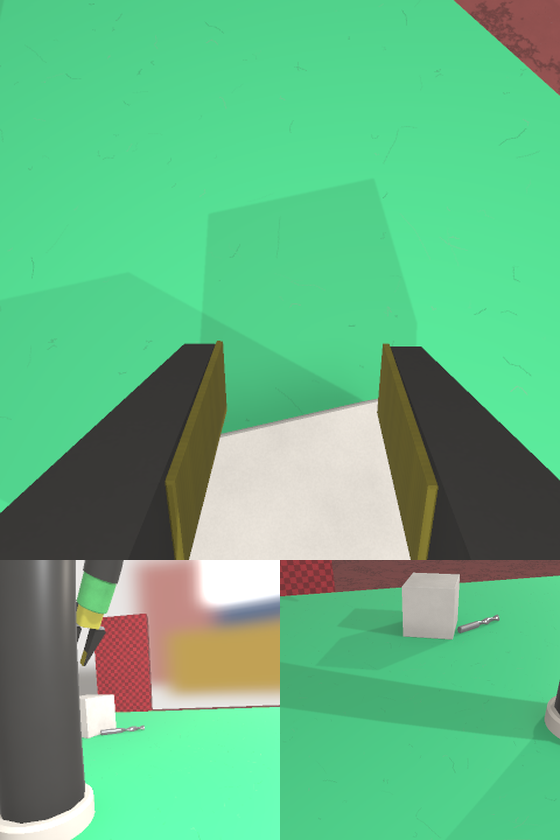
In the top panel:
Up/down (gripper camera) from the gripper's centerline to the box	down
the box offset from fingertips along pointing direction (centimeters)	4.3
